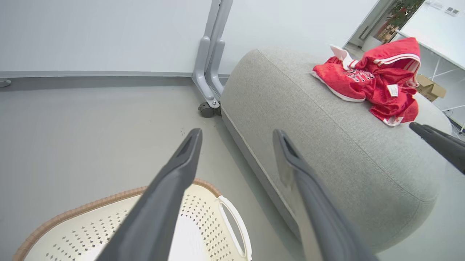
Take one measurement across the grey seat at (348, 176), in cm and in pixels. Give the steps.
True span ≈ 53.3 cm
Endpoints: (226, 84), (417, 228)
Apparent span = √((417 − 226)² + (228 − 84)²) = 239 px
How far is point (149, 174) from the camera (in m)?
0.477
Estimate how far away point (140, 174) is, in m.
0.467
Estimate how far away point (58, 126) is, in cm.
47.3
